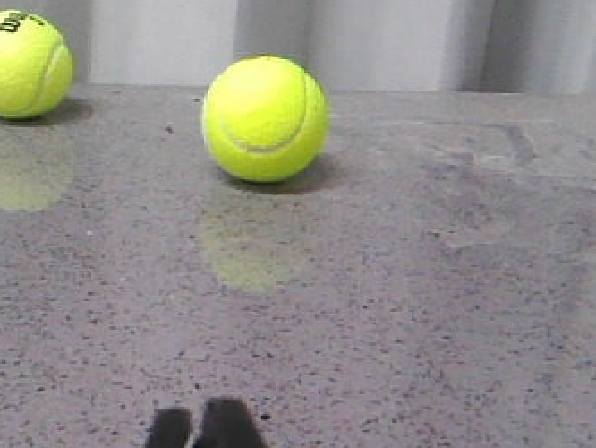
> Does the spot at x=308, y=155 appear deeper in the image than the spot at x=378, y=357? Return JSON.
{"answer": true}
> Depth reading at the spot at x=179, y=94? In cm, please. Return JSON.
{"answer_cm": 62.1}
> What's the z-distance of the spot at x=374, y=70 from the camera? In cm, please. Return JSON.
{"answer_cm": 68.0}
